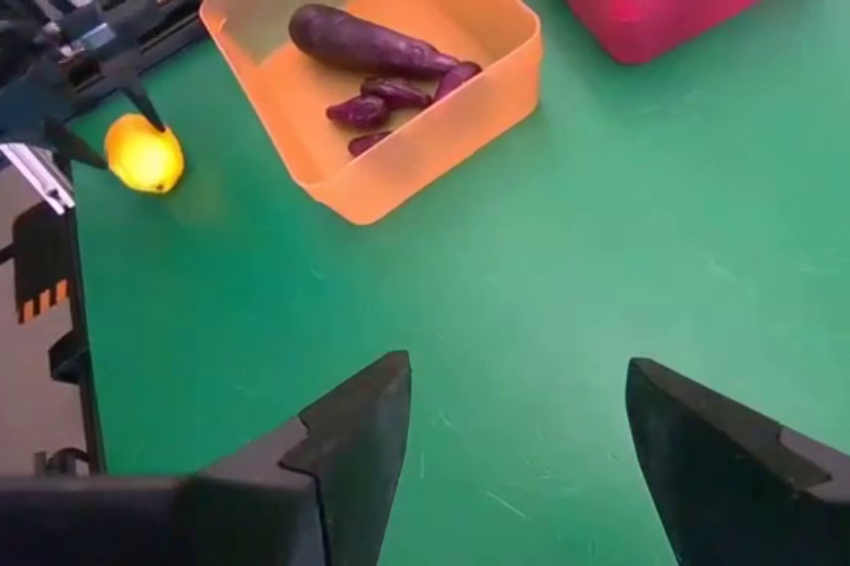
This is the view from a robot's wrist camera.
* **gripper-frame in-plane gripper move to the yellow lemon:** 11.1 inches to the left and 0.6 inches up
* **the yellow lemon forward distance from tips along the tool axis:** 13.0 inches
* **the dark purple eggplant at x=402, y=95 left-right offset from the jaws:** 2.7 inches to the left
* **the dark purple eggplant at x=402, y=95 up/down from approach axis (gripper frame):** 2.2 inches up
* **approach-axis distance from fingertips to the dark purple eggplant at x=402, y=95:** 12.7 inches
